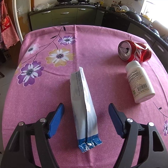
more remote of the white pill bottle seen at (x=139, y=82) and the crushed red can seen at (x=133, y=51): the crushed red can
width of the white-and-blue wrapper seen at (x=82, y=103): 0.030 meters
